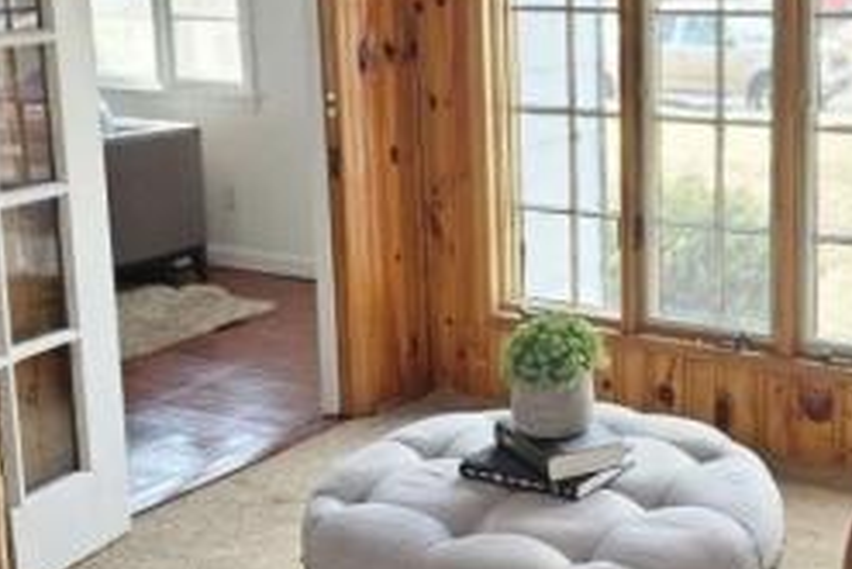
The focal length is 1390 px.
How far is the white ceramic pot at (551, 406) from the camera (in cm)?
256.1
